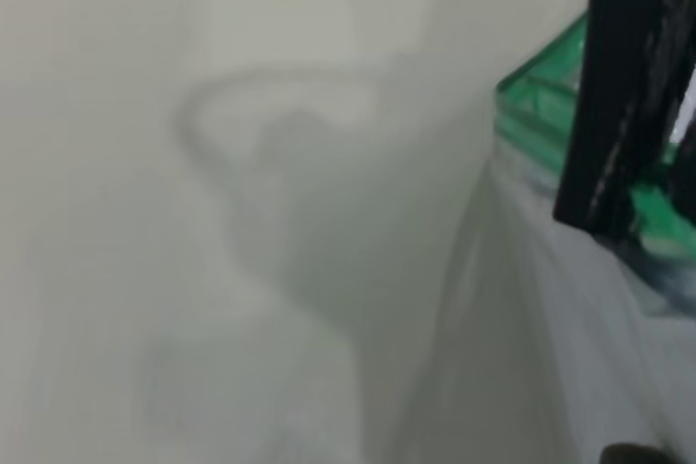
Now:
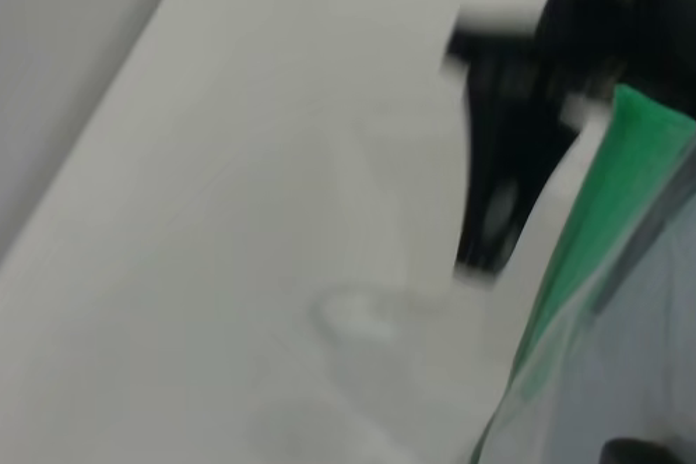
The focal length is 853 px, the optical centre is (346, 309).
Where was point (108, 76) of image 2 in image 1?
out of view
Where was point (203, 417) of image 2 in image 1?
[9, 151]
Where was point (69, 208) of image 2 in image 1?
out of view
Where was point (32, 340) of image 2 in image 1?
out of view
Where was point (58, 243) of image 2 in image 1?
out of view
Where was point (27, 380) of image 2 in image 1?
out of view
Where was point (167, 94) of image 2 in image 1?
out of view
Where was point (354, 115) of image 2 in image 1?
out of view
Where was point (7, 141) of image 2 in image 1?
out of view
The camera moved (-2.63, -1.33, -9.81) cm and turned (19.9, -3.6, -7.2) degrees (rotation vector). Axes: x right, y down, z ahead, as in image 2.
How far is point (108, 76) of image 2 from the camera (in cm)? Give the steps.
In image 1: out of view, so can't triangulate
Depth ≈ 55.2 cm
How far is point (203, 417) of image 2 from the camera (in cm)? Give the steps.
In image 1: (9, 151)
Lens distortion: small
Without the rotation = (9, 151) rotated by (-19.9, 3.6, 7.2) degrees = (76, 413)
Disparity in x = 76 - 203 = -127 px
Pixels from centre = 76 - 346 = -270 px
Depth = (focal length × move right - pixels from centre × move ahead) / disparity = (853 × (-2.63) - (-270) × (-9.81)) / (-127) = (-2243.39 - 2648.7) / (-127) = -4892.09 / (-127) = 38.5 cm
